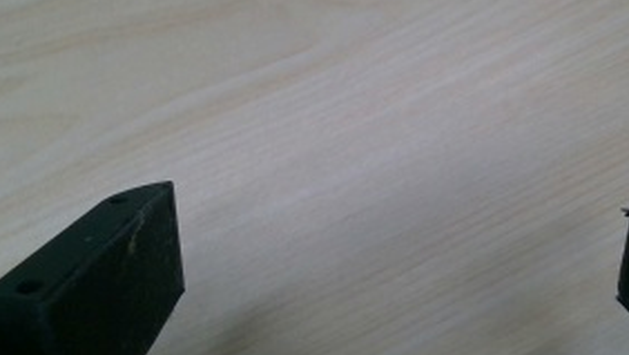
[request] please estimate depth for the spot at column 440, row 197
Roughly is fine. Tell me briefly.
[reply] 121 millimetres or so.
[request] How much distance separates the camera from the spot at column 482, row 347? Roughly is fine. Tell me briefly.
[reply] 104 millimetres or so.
[request] Is the distance from the camera to the spot at column 300, row 289 greater than the distance to the spot at column 83, row 148?
[reply] no
[request] Compute the depth of the spot at column 444, row 83 in camera coordinates. Roughly is fine. Tell me briefly.
[reply] Depth: 138 millimetres.
[request] Camera distance of the spot at column 137, row 166? Roughly is fine. Tell me briefly.
[reply] I'd say 133 millimetres.
[request] The spot at column 179, row 85: more than 300 millimetres from the lens or not?
[reply] no
[request] how far apart the spot at column 440, row 197 and the spot at column 482, row 347
Roughly is fine. Tell me briefly.
[reply] Around 37 millimetres, point to point.
